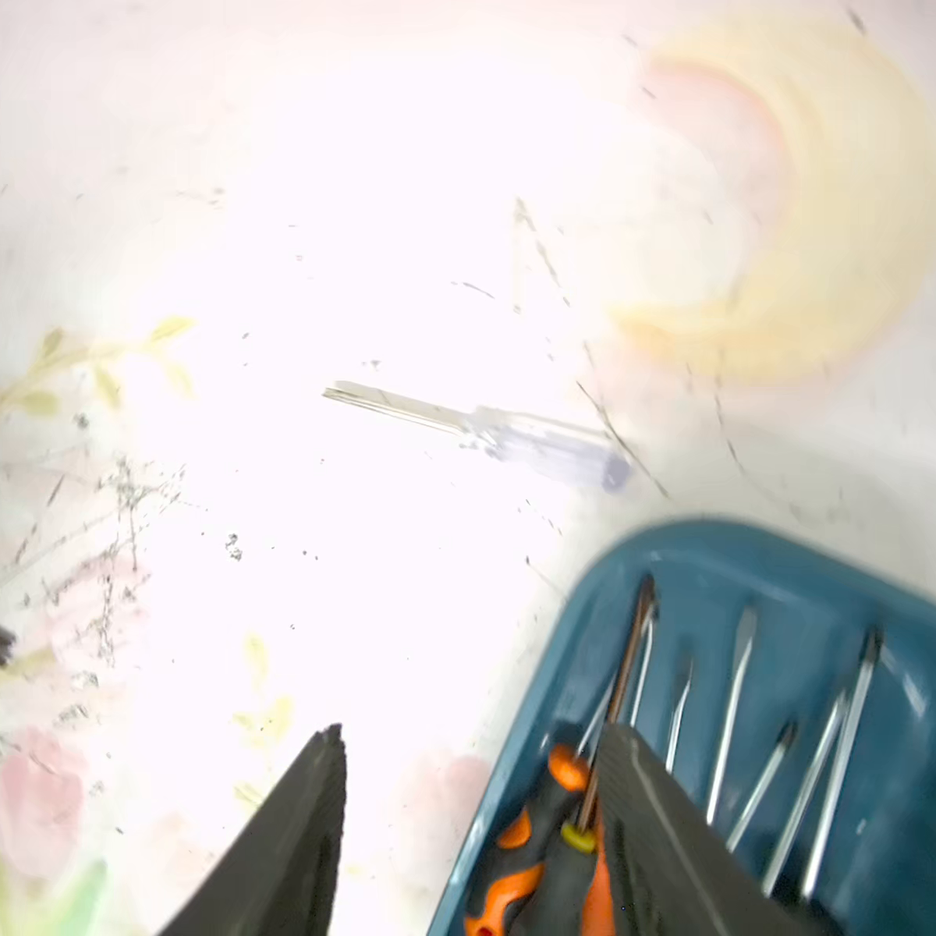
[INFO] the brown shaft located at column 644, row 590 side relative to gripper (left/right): right
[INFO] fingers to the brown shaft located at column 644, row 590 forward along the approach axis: 11.7 centimetres
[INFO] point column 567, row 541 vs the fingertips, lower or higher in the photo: higher
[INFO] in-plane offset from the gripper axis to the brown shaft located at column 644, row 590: right 7.4 centimetres, down 6.0 centimetres
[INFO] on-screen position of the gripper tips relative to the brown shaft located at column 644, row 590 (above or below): below
